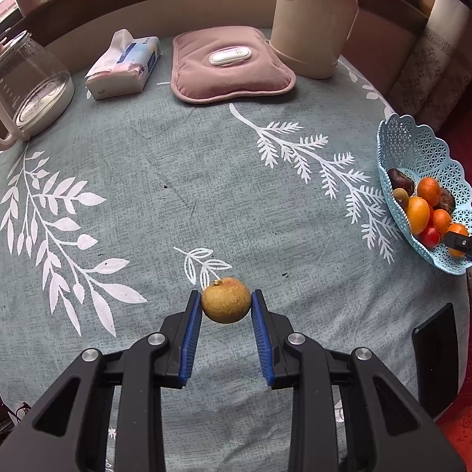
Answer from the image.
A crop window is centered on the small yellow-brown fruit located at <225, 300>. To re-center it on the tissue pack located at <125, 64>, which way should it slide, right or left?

left

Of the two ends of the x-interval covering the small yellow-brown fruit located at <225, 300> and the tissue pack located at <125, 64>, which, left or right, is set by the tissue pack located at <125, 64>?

left

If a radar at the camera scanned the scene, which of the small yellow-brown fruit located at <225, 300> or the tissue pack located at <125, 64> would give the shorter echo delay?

the small yellow-brown fruit

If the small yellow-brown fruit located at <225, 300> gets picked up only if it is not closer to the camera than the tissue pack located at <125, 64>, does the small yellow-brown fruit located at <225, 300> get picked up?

no

